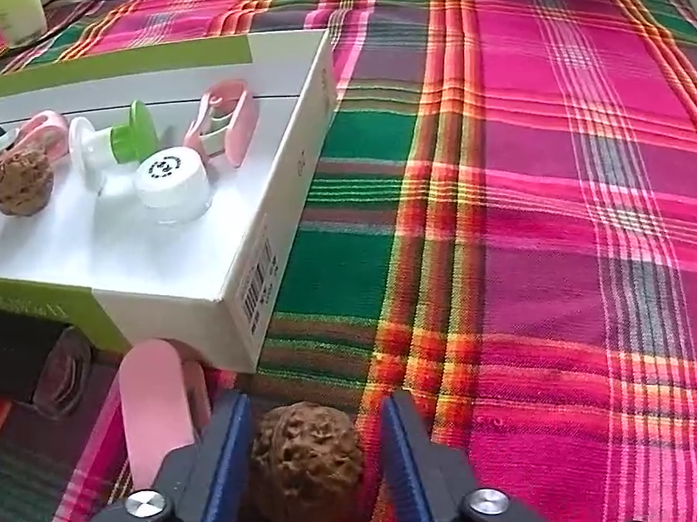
Query: Within the frame, could more equal-width items be lined up side by side to the right of the plaid cloth @ (x=565, y=228) than to its left?
(1) no
(2) yes
Result: 1
Query: Which way in the image should the walnut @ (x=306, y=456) be dragged so it ends up nearer the white cap @ (x=172, y=183), left or right?
(1) right
(2) left
Result: 2
Query: If the arm must stay on the far side of the walnut from the white cap @ (x=172, y=183), which side of the walnut should it be on, right or left?
(1) left
(2) right
Result: 2
Query: Applying a synthetic depth-of-field filter focused right near the lens, which would lose more detail, the walnut or the white cap @ (x=172, y=183)?
(1) the walnut
(2) the white cap
Result: 2
Query: If this photo were flipped upside down, would the white cap @ (x=172, y=183) appear below the walnut?
(1) no
(2) yes
Result: 2
